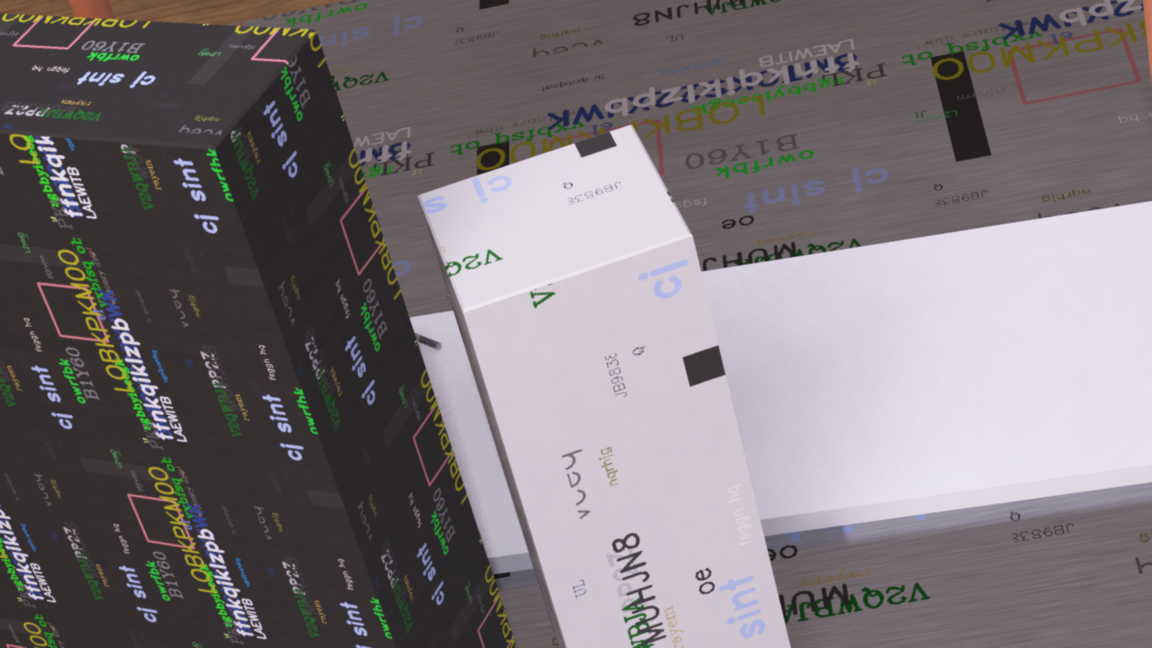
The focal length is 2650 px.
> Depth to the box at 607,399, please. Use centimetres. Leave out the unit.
80.1
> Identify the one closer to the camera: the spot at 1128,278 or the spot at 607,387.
spot at 607,387
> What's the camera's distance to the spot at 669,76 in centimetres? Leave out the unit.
120.7
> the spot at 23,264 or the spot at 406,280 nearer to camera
spot at 23,264
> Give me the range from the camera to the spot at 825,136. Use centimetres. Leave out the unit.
114.1
